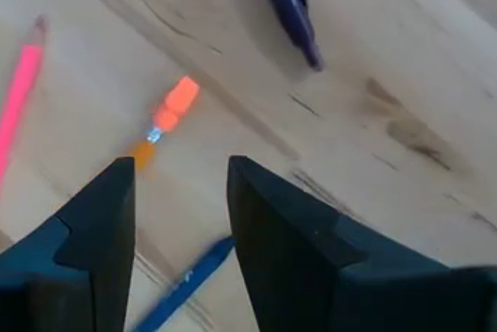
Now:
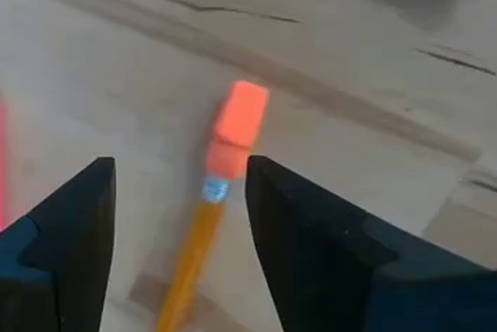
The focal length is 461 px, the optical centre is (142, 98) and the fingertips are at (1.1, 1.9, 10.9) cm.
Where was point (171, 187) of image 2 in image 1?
[127, 128]
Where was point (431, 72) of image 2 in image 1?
[287, 106]
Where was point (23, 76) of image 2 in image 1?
[63, 36]
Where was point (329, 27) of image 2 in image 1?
[241, 63]
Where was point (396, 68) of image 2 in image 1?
[269, 97]
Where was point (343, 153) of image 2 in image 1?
[230, 136]
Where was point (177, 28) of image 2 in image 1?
[160, 38]
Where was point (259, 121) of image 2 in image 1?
[190, 103]
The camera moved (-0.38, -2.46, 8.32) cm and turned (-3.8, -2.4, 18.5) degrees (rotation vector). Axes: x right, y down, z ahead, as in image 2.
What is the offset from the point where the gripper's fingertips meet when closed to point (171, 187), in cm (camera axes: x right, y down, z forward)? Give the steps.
Match in image 1: (127, 128)
Lens distortion: small
Corrected for the turn = (127, 128) rotated by (3.8, 2.4, -18.5) degrees = (151, 98)
Parallax in y = 98 - 187 = -89 px
Pixels from centre = 98 - 98 = 0 px
Depth = (focal length * move down - pixels from centre * move ahead) / parallax = (461 * (-2.46) - 0 * 8.32) / (-89) = (-1134.06 - 0) / (-89) = -1134.06 / (-89) = 12.7 cm
Right of the camera = (x - centre x) * depth / focal length = (171 - 142) * 12.7 / 461 = 0.8 cm
Down from the camera = (y - centre y) * depth / focal length = (187 - 98) * 12.7 / 461 = 2.5 cm
Offset = (right, down, depth) - fingertips = (0.8, 2.5, 12.7) - (1.1, 1.9, 10.9) = (-0.3, 0.6, 1.8) cm
Would the fingertips close on that exact spot? maybe
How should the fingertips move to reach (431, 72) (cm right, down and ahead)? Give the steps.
Match in image 1: (287, 106)
Lens distortion: small
Corrected for the turn = (287, 106) rotated by (3.8, 2.4, -18.5) degrees = (299, 25)
Parallax in x = 299 - 431 = -132 px
Pixels from centre = 299 - 142 = 157 px
Depth = (focal length * move right - pixels from centre * move ahead) / parallax = (461 * (-0.38) - 157 * 8.32) / (-132) = (-175.18 - 1306.24) / (-132) = -1481.42 / (-132) = 11.2 cm
Right of the camera = (x - centre x) * depth / focal length = (431 - 142) * 11.2 / 461 = 7.0 cm
Down from the camera = (y - centre y) * depth / focal length = (72 - 98) * 11.2 / 461 = -0.6 cm
Offset = (right, down, depth) - fingertips = (7.0, -0.6, 11.2) - (1.1, 1.9, 10.9) = (5.9, -2.5, 0.3) cm
Would the fingertips close on that exact spot? no
